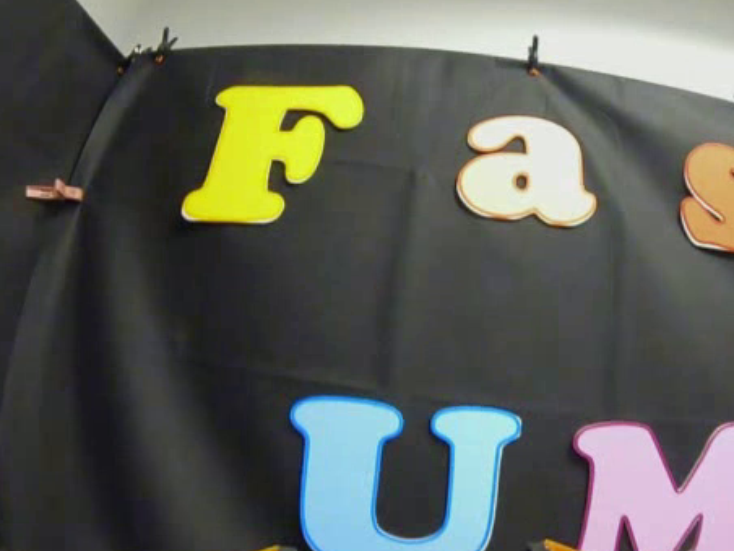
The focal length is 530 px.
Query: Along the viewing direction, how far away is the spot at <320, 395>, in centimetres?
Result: It's about 74.1 centimetres away.
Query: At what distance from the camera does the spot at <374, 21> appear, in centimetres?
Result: The depth is 106.0 centimetres.
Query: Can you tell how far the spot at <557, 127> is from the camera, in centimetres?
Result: The camera is 87.4 centimetres from the spot at <557, 127>.
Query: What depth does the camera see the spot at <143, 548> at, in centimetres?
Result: 65.8 centimetres or so.
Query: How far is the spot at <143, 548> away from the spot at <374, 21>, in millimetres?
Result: The distance is about 1259 millimetres.
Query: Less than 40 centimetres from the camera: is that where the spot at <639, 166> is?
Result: No.
